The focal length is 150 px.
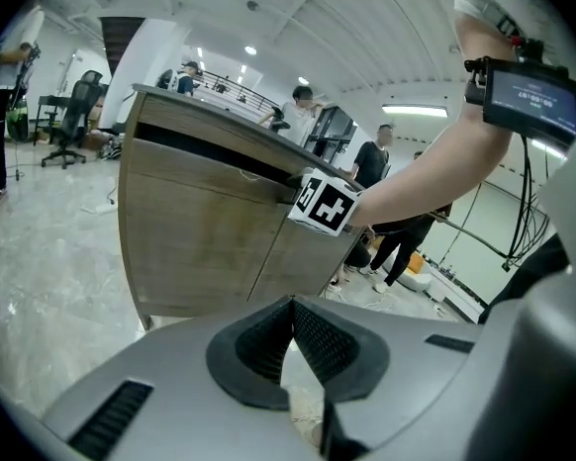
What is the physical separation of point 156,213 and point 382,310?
1.68 m

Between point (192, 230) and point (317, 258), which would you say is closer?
point (192, 230)

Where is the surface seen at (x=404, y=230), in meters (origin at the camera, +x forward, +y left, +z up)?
(1.328, -1.210, -0.017)

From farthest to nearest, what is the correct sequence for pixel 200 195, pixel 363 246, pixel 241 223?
pixel 363 246 → pixel 241 223 → pixel 200 195

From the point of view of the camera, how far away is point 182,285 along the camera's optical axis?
1.206 feet

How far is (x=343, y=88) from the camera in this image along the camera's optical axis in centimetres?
231.9

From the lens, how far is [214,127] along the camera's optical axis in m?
0.22

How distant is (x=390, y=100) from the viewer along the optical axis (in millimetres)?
1942

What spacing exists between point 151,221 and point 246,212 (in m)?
0.21

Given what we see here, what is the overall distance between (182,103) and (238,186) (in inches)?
7.53

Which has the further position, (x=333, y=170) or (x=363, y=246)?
(x=363, y=246)

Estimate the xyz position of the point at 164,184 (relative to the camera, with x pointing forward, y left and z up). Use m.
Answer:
(0.231, 0.236, 0.085)

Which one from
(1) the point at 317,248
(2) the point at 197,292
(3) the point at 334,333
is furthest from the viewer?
(1) the point at 317,248

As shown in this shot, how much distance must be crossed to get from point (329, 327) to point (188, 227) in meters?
0.34

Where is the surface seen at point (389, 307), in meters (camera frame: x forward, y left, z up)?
(1.255, -1.017, -0.788)

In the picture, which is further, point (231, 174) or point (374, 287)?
point (374, 287)

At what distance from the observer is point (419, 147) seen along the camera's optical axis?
270.5cm

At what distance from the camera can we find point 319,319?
0.08 meters

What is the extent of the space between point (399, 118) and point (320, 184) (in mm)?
4009

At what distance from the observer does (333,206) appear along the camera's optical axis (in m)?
0.19

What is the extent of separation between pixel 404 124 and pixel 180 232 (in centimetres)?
432.2

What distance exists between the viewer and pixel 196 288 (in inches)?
15.56

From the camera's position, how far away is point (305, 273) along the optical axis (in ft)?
1.90
